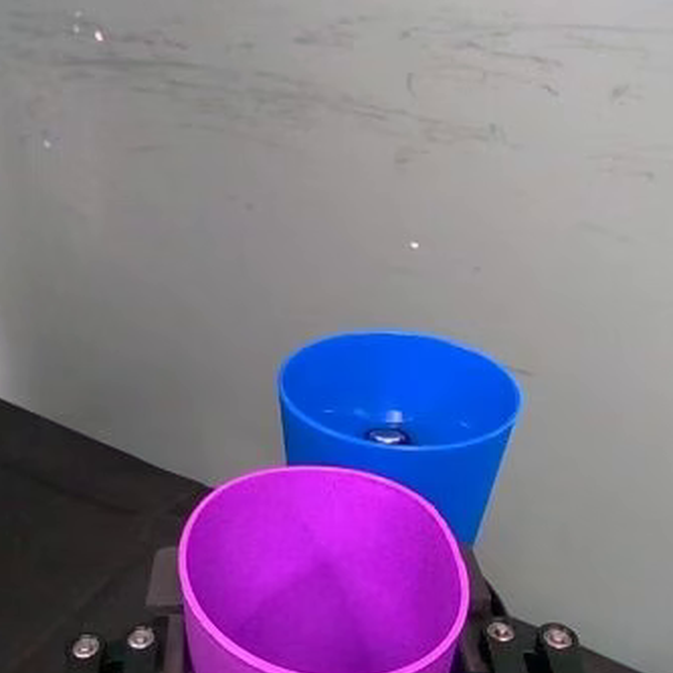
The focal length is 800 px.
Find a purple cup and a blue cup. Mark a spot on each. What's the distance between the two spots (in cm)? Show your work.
Purple cup: at (322, 572), depth: about 15.4 cm
Blue cup: at (407, 407), depth: about 23.6 cm
Offset across the image: about 3.9 cm
Depth offset = 23.6 - 15.4 = 8.2 cm
Straight-line distance = sqrt(offset across the image^2 + depth offset^2) = sqrt(3.9^2 + 8.2^2) = 9.1 cm
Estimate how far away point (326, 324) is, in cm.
73.1
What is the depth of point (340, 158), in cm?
65.3
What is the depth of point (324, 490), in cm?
14.9
